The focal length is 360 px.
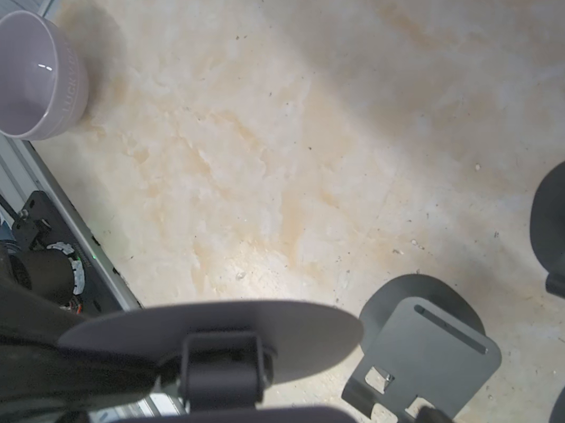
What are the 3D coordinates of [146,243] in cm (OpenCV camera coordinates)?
(-14.5, 3.2, 36.6)

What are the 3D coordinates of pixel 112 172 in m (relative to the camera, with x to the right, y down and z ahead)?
(-0.189, -0.040, 0.378)

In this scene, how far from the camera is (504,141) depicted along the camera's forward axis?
25.6 centimetres

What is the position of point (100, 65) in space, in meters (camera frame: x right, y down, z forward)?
(-0.203, -0.150, 0.379)

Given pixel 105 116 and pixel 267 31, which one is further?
pixel 105 116

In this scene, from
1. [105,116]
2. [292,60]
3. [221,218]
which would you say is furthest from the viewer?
[105,116]

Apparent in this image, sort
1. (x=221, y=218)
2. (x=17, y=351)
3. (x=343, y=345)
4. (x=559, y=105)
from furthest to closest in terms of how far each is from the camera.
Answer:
(x=221, y=218) → (x=559, y=105) → (x=343, y=345) → (x=17, y=351)

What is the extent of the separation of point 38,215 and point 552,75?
48.8cm

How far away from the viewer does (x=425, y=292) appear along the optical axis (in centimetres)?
27.5

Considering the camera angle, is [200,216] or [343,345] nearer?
[343,345]

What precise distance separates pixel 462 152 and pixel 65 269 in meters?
0.39

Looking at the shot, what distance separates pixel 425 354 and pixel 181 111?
0.926 feet

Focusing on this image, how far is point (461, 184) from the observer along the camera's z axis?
0.872ft

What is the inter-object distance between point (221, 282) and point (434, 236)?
0.19m

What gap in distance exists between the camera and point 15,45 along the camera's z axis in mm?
350

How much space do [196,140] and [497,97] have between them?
246 millimetres

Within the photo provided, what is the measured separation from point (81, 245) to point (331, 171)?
28.8 cm

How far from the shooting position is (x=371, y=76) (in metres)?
0.28

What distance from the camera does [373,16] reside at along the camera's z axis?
28.1cm

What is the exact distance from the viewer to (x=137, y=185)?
1.206 ft

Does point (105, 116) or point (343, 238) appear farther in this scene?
point (105, 116)

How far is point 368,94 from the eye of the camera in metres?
0.28

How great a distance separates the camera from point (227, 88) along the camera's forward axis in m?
0.33
